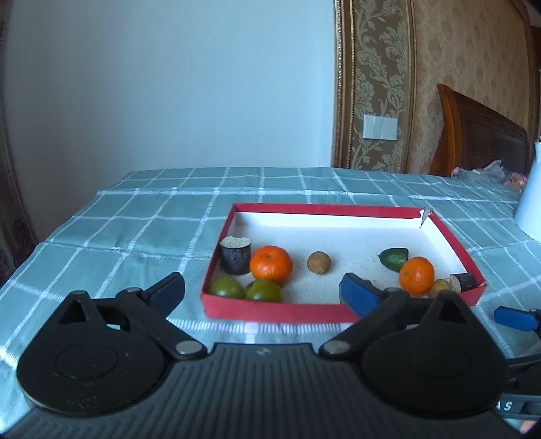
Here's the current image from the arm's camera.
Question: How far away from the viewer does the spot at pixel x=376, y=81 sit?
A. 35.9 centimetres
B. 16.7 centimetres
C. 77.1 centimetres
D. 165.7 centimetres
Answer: C

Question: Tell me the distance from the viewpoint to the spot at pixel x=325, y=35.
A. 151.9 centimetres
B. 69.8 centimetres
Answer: B

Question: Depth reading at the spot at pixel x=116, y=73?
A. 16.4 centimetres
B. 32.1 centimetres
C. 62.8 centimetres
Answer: C

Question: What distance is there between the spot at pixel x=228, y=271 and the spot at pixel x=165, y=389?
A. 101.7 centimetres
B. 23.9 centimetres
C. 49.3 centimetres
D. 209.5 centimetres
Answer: B

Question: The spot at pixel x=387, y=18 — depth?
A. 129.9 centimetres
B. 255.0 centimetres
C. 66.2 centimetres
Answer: C

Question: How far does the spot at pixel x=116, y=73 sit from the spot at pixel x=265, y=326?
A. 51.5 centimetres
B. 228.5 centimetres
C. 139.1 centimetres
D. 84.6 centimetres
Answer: D

